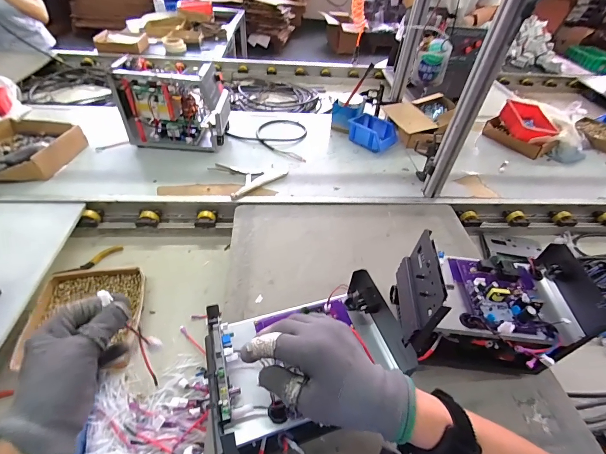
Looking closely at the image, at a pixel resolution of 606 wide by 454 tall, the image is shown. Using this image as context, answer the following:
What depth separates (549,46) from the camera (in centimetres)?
191.6

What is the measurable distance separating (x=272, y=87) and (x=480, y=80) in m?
1.117

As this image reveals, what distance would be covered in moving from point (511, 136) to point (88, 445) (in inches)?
56.66

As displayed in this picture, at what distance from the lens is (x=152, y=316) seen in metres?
0.676

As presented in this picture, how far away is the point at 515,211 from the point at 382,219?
1.368ft

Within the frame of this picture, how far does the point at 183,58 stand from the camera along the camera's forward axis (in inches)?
66.39

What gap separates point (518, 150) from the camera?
1.134 meters

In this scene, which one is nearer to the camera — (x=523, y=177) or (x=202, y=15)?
(x=523, y=177)

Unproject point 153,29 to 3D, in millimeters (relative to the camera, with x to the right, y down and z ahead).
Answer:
(-881, -1164, 1821)

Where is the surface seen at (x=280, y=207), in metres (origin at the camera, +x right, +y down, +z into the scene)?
(-0.061, -0.052, 0.829)

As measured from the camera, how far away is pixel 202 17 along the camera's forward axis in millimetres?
1899

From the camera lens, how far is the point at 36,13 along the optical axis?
5.210ft

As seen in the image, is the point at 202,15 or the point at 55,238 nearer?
the point at 55,238

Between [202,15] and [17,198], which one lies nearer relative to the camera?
[17,198]

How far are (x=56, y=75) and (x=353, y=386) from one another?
1940 millimetres

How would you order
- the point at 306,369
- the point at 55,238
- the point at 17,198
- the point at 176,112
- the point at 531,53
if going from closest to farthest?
1. the point at 306,369
2. the point at 55,238
3. the point at 17,198
4. the point at 176,112
5. the point at 531,53

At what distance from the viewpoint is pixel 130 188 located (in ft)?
2.811

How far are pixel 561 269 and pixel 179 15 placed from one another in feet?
7.372

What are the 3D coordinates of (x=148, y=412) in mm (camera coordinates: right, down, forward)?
(-268, 323, 537)

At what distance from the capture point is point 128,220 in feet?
2.645

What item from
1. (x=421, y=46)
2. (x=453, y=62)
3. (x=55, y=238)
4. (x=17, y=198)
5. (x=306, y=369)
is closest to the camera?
(x=306, y=369)

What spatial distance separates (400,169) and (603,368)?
0.678 m

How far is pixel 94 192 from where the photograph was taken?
0.828m
